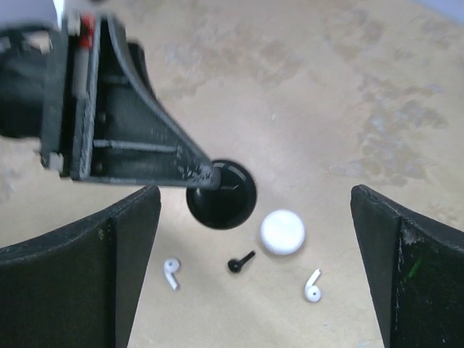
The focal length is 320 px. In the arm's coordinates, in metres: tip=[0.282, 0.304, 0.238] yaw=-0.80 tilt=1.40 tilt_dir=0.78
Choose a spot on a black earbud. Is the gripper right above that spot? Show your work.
Black earbud: pixel (240, 262)
Where the gripper would land: (272, 274)
Error right in the picture ≈ -0.034 m
Error up in the picture ≈ 0.011 m
Picture right, in the arm's axes = (cos(yaw), sin(yaw)) = (cos(-0.80), sin(-0.80)) = (0.697, -0.717)
Picture up, in the arm's axes = (-sin(yaw), cos(yaw)) = (0.717, 0.697)
Move = error right × picture right + error up × picture up = -0.034 × (0.697, -0.717) + 0.011 × (0.717, 0.697) = (-0.016, 0.032) m
New position = tip + move = (0.282, 0.304) + (-0.016, 0.032) = (0.266, 0.336) m
Length of the move = √((-0.016)² + 0.032²) = 0.036 m
Lined up (within 0.02 m)? 0.036 ≥ 0.02, so no
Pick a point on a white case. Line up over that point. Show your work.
White case: pixel (283, 232)
Where the gripper would land: (272, 274)
Error right in the picture ≈ 0.013 m
Error up in the picture ≈ 0.040 m
Picture right, in the arm's axes = (cos(yaw), sin(yaw)) = (cos(-0.80), sin(-0.80)) = (0.697, -0.717)
Picture up, in the arm's axes = (-sin(yaw), cos(yaw)) = (0.717, 0.697)
Move = error right × picture right + error up × picture up = 0.013 × (0.697, -0.717) + 0.040 × (0.717, 0.697) = (0.038, 0.019) m
New position = tip + move = (0.282, 0.304) + (0.038, 0.019) = (0.320, 0.323) m
Length of the move = √(0.038² + 0.019²) = 0.042 m
Lined up already (within 0.02 m)? 0.042 ≥ 0.02, so no
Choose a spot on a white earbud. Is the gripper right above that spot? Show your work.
White earbud: pixel (171, 274)
Where the gripper would land: (272, 274)
Error right in the picture ≈ -0.110 m
Error up in the picture ≈ 0.000 m
Picture right, in the arm's axes = (cos(yaw), sin(yaw)) = (cos(-0.80), sin(-0.80)) = (0.697, -0.717)
Picture up, in the arm's axes = (-sin(yaw), cos(yaw)) = (0.717, 0.697)
Move = error right × picture right + error up × picture up = -0.110 × (0.697, -0.717) + 0.000 × (0.717, 0.697) = (-0.077, 0.079) m
New position = tip + move = (0.282, 0.304) + (-0.077, 0.079) = (0.205, 0.383) m
Length of the move = √((-0.077)² + 0.079²) = 0.110 m
Lined up (within 0.02 m)? 0.110 ≥ 0.02, so no
